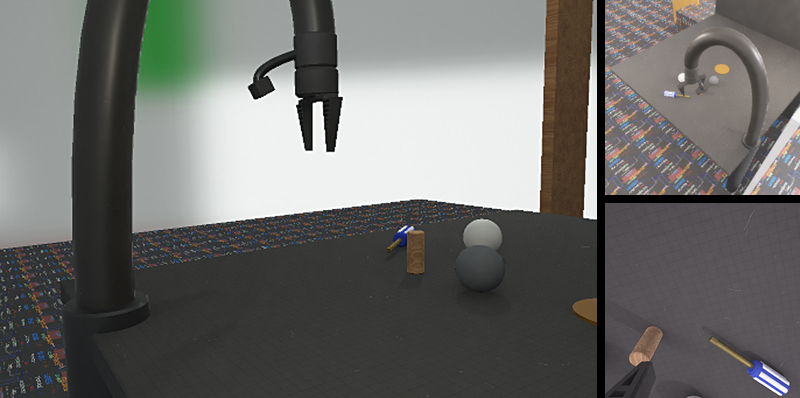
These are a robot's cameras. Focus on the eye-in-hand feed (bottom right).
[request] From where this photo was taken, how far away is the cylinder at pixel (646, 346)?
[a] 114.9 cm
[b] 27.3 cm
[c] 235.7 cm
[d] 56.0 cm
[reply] [b]
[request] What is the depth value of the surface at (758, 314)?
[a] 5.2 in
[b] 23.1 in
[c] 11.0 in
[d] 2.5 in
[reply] [c]
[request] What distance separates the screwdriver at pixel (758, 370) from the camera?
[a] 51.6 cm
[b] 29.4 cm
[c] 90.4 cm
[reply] [b]
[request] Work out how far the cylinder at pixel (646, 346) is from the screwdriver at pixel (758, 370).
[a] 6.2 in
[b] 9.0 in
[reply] [a]
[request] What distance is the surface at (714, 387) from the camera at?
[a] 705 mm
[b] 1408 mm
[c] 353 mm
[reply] [c]
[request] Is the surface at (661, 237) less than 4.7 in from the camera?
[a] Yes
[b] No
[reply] [b]
